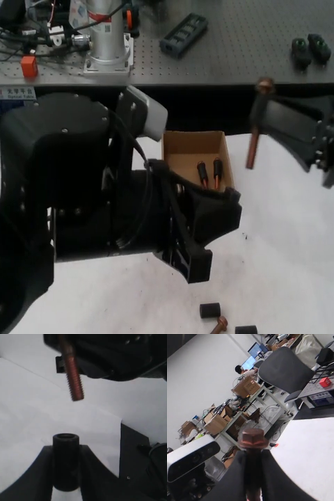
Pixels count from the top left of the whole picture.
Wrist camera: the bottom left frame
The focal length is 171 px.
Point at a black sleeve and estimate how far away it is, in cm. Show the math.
Position in the image: (65, 462)
Opposite edges: (66, 433), (66, 491)
Apparent size = 491 - 433 = 58 px
True size ≈ 3.7 cm
Distance = focal length × true size / apparent size = 171 × 3.7 / 58 = 10.9 cm
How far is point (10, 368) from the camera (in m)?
0.68
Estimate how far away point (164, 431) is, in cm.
57.8
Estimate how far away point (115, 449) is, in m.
0.50
